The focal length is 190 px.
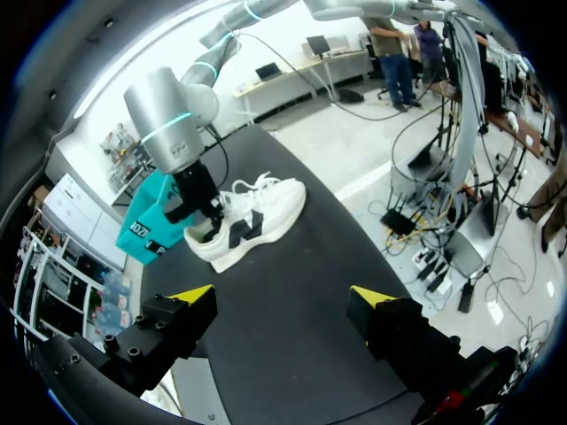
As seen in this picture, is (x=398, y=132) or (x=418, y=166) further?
(x=398, y=132)

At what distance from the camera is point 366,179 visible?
138.7 cm

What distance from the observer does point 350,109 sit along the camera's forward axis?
2.243m

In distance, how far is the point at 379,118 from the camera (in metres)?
1.869

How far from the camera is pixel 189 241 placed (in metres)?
0.360

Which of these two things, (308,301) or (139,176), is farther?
(139,176)

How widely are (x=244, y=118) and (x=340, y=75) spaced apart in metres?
2.095

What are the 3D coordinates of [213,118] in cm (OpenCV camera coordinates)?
(-14.5, -20.7, 33.2)

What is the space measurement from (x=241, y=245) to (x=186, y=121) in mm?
272

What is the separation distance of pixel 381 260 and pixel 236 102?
10.520 feet

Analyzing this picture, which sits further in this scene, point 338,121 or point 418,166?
point 338,121

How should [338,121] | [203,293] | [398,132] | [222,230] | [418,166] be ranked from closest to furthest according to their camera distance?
[203,293], [222,230], [418,166], [398,132], [338,121]

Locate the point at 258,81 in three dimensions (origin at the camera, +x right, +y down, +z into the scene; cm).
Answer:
(-38.2, -211.2, 234.6)

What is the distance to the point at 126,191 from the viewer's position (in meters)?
2.745

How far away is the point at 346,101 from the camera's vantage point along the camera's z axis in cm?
241.2

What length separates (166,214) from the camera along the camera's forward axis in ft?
0.964

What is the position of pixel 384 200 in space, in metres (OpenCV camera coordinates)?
(0.676, -0.112, 1.117)

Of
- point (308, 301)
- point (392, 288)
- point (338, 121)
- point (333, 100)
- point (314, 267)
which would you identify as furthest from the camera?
point (333, 100)

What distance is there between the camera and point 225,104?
8.497 feet

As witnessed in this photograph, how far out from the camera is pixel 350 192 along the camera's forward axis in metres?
1.366

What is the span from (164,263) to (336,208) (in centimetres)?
55.6

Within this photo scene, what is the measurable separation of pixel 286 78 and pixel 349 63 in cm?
141.3

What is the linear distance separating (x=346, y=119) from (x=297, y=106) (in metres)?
1.278
